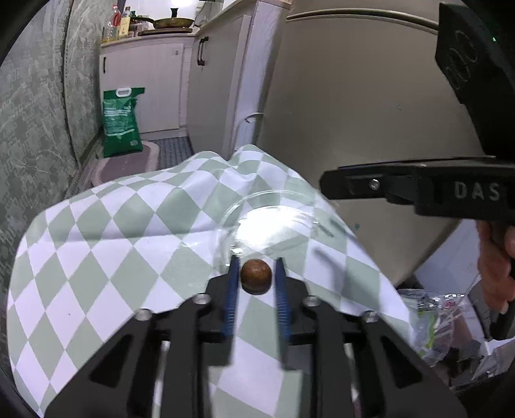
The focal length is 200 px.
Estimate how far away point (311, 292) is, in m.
0.12
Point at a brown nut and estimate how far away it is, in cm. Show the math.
Pixel: (256, 276)
Edges: (256, 258), (256, 295)
Apparent size = 295 - 258 = 37 px
Physical size ≈ 2.2 cm
Depth = focal length · physical size / apparent size = 200 · 2.2 / 37 = 11.9 cm
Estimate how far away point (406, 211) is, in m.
0.17
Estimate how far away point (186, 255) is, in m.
0.12
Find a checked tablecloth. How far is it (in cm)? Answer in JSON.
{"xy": [106, 231], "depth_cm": 11.5}
